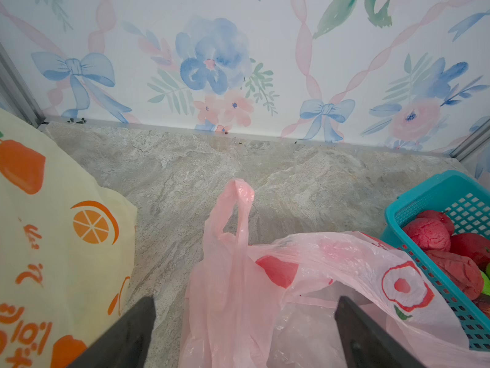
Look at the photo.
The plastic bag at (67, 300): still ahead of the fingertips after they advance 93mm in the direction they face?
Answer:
no
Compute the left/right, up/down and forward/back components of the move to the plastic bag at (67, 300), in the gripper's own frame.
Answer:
137mm to the left / 55mm down / 41mm forward
